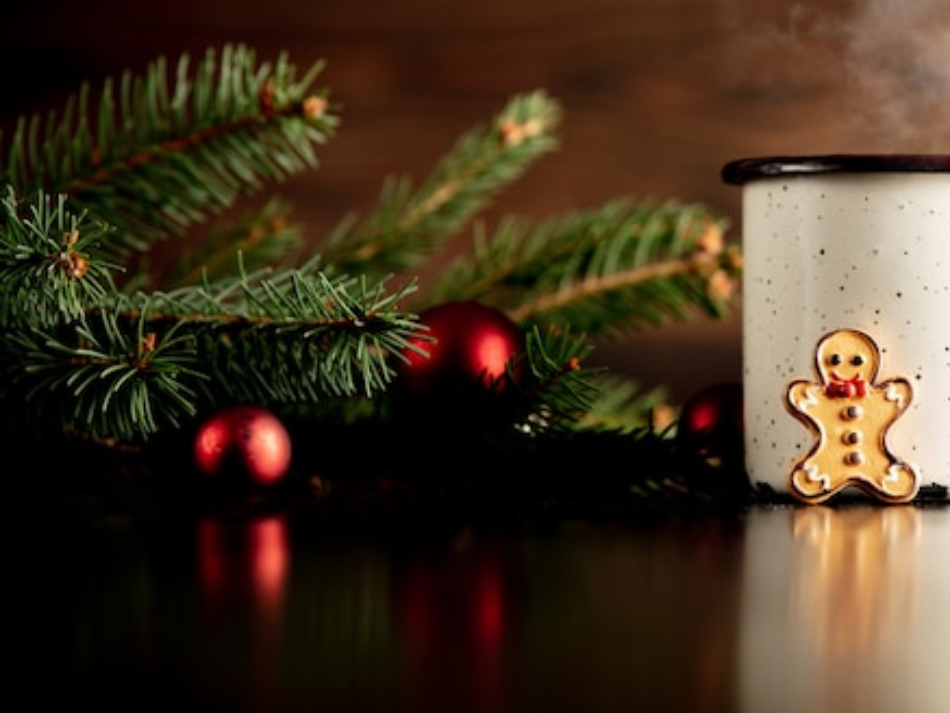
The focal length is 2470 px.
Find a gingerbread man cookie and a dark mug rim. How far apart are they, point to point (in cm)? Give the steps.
Gingerbread man cookie: pixel (851, 422), depth ≈ 56.7 cm
Dark mug rim: pixel (909, 166), depth ≈ 56.5 cm
Gap across the image ≈ 6.0 cm
Depth gap = 56.7 − 56.5 = 0.2 cm
Distance = √(gap across the image² + depth gap²) = √(6.0² + 0.2²) = 6.0 cm
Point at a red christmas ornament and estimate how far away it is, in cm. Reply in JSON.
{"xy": [461, 346], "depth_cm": 59.9}
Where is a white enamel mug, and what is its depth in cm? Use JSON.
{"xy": [944, 324], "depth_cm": 56.8}
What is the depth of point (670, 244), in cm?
71.5
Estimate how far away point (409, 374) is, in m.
0.60
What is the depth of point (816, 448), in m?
0.57
